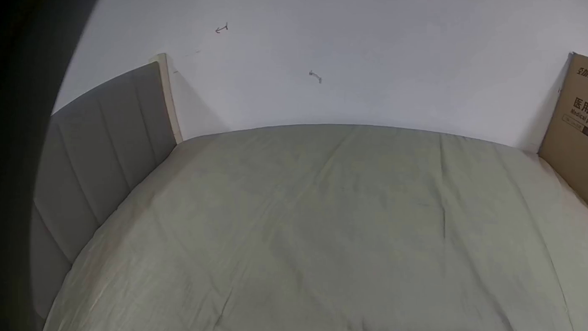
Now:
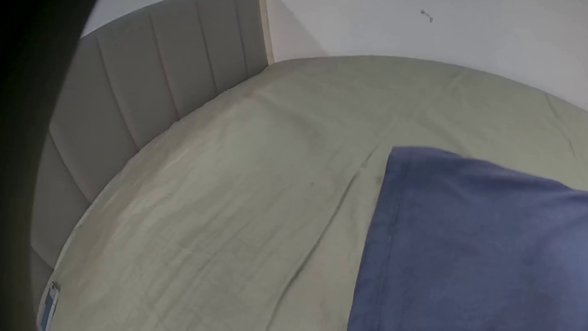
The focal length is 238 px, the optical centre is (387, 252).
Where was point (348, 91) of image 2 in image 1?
[223, 204]
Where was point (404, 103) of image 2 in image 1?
[266, 217]
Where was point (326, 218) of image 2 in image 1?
out of view
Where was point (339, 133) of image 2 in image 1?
[205, 277]
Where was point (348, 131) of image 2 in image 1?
[211, 273]
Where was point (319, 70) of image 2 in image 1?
[211, 162]
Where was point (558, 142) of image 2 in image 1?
[428, 220]
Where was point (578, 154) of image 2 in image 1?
[451, 228]
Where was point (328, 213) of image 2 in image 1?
out of view
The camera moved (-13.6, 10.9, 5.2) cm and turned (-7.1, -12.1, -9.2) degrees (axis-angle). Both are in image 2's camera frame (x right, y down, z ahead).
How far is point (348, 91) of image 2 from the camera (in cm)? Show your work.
Match in image 1: (223, 204)
Lens distortion: too large to triangulate
Depth by eye: about 36.8 cm
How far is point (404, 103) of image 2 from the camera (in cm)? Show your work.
Match in image 1: (266, 217)
Lens distortion: too large to triangulate
Depth by eye: about 33.7 cm
